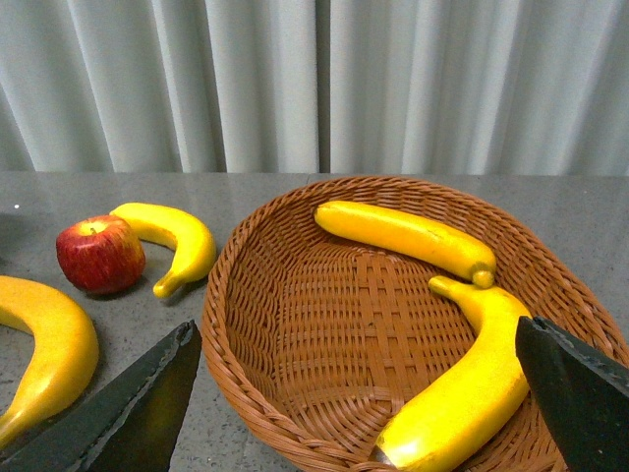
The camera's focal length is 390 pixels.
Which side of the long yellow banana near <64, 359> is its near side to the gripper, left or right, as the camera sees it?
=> Right.
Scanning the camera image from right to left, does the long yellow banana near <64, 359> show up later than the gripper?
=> Yes.
